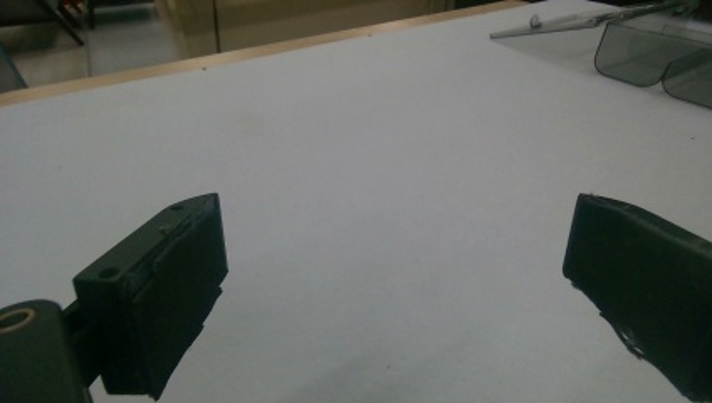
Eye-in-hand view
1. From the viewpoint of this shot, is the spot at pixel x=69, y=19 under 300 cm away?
Yes.
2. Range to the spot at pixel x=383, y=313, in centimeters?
15.2 cm.
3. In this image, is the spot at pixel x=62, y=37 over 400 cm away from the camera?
No.
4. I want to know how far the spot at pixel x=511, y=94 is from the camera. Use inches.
12.9 in.
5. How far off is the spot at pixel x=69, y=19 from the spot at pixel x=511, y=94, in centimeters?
264.3 cm.
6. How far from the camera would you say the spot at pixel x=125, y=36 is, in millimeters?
2050 mm.
